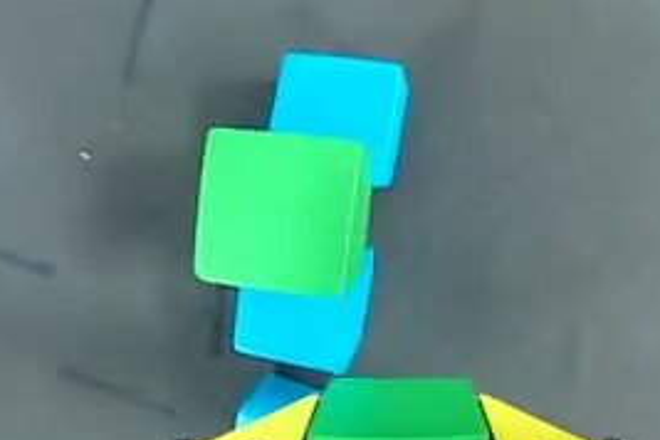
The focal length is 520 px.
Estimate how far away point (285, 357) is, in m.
0.124
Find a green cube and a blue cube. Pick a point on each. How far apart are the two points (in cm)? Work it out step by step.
Green cube: pixel (283, 196), depth ≈ 9.4 cm
Blue cube: pixel (349, 97), depth ≈ 12.2 cm
Offset in the image plane ≈ 2.6 cm
Depth offset = 12.2 - 9.4 = 2.8 cm
Distance = √(offset in the image plane² + depth offset²) = √(2.6² + 2.8²) = 3.8 cm
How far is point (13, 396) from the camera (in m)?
0.162
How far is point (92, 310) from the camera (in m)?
0.158
